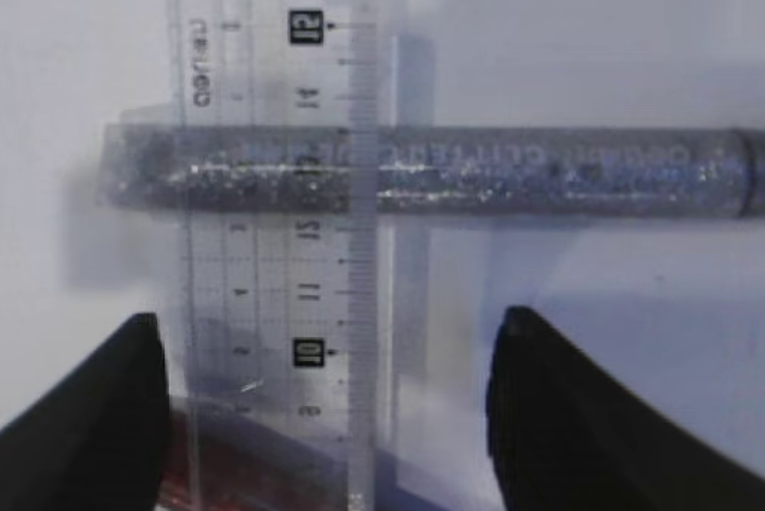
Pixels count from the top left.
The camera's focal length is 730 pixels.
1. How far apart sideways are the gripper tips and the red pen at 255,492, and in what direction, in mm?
Left: 12mm
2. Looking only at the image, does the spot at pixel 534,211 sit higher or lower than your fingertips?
Higher
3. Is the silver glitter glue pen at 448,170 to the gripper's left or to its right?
Right
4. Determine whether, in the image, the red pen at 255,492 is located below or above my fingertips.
Below
